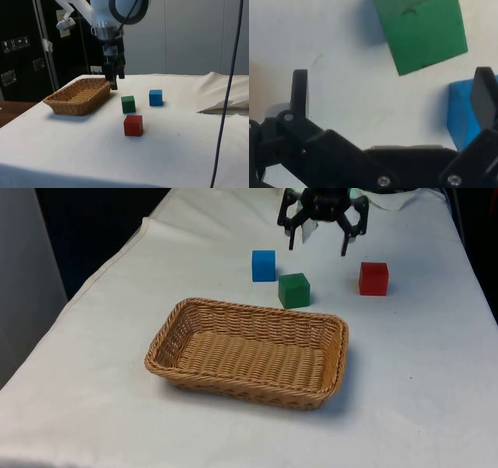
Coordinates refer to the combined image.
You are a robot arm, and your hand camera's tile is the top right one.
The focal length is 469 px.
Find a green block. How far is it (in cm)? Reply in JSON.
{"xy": [418, 18], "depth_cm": 30.8}
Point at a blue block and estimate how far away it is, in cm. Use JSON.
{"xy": [460, 110], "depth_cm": 38.9}
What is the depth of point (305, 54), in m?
0.373
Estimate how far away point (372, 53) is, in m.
0.378
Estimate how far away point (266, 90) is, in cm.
39.2
